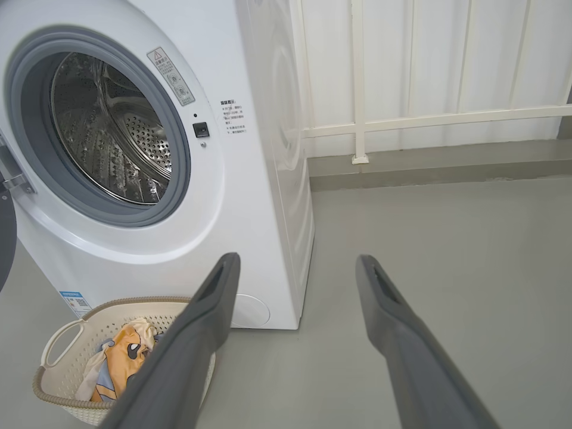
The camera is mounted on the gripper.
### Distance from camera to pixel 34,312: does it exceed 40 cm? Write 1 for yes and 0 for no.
1

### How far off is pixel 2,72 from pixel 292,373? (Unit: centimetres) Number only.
71.7

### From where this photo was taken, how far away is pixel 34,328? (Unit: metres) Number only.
0.802

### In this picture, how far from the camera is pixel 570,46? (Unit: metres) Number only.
0.974

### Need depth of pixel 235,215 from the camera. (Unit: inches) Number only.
19.9

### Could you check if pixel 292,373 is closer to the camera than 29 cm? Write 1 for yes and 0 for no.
0

